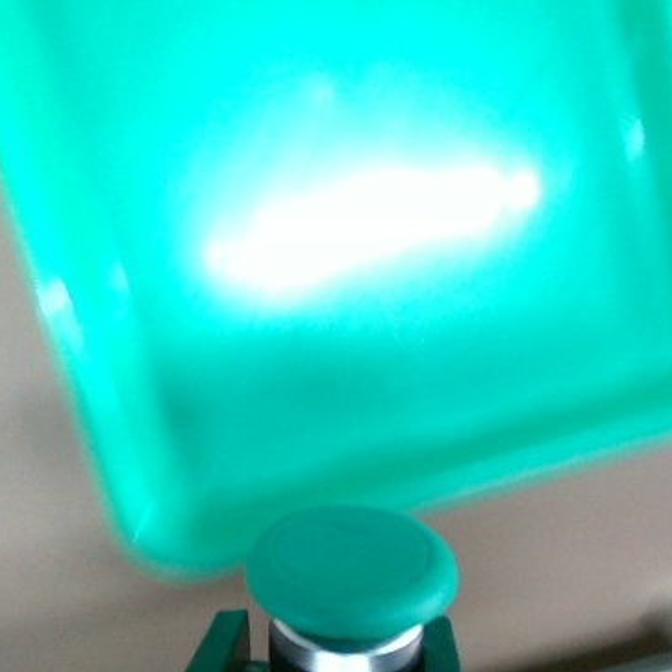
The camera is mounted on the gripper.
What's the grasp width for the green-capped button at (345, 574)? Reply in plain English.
0.039 m, roughly.
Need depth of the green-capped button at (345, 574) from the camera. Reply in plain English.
I'd estimate 0.132 m.
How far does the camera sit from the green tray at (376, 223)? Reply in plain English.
Its depth is about 0.278 m.
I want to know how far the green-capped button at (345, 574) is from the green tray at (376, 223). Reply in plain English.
Straight line: 0.177 m.
